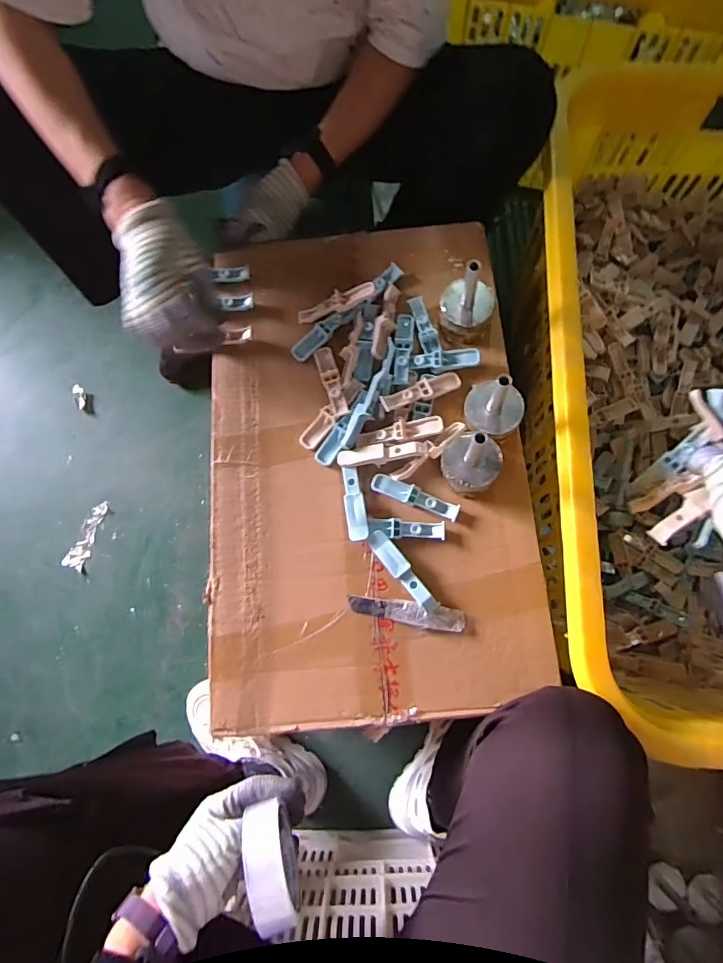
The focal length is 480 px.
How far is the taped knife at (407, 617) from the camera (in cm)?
49.5
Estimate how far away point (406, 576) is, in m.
0.492
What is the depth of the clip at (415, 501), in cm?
52.0
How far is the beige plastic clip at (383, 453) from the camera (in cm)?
52.6
